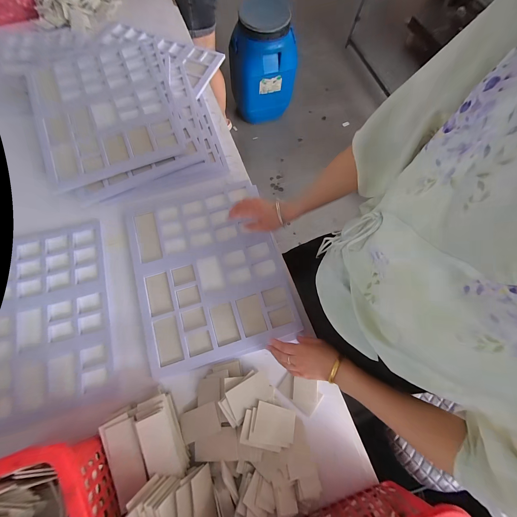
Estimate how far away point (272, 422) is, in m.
0.45
